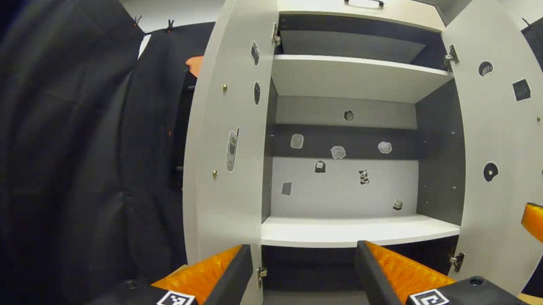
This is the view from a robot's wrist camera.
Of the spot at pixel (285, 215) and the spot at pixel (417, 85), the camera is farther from the spot at pixel (285, 215).
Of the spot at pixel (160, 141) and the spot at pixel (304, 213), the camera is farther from the spot at pixel (160, 141).
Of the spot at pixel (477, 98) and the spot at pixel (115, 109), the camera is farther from the spot at pixel (115, 109).
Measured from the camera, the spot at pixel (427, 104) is 21.2 inches away.
